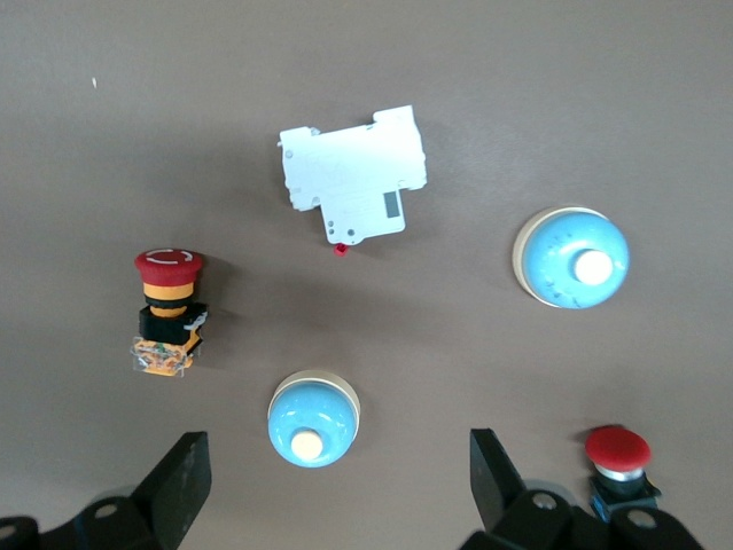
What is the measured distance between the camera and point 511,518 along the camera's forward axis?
0.321ft

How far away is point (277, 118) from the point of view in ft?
0.891

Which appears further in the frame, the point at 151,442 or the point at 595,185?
the point at 151,442

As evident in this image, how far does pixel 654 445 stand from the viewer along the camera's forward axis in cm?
31.0

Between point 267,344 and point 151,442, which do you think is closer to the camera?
point 267,344

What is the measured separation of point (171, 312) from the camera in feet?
0.904

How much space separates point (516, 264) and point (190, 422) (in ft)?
0.837

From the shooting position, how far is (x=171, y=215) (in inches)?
11.36

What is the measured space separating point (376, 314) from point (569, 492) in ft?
0.645

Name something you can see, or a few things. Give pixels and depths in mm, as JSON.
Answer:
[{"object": "blue bell", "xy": [311, 419], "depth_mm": 280}, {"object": "white breaker", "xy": [355, 174], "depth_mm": 244}, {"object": "red stop button", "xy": [165, 311], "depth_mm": 274}]

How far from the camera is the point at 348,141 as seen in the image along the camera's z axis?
240 millimetres

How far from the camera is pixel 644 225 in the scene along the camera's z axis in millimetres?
277

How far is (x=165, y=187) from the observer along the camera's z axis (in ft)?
0.933

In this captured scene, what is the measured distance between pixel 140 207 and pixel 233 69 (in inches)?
4.21

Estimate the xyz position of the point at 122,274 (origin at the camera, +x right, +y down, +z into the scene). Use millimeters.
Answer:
(-165, 0, 299)

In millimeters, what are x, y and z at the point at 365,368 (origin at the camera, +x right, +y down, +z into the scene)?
(-1, 65, 308)

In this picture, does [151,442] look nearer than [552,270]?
No

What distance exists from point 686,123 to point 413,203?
0.554 ft
